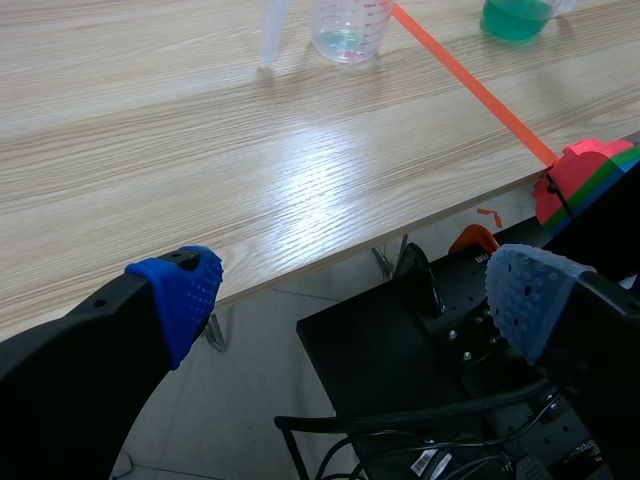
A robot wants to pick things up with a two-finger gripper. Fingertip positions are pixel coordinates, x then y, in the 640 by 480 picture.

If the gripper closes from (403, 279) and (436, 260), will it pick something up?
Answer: Yes

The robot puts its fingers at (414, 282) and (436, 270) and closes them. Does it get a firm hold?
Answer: Yes

